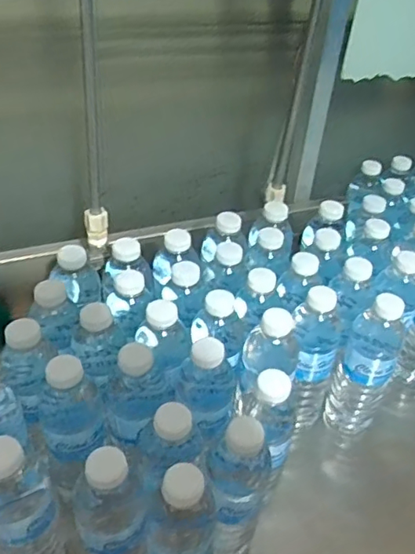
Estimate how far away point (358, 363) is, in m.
0.619
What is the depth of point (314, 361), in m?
0.616
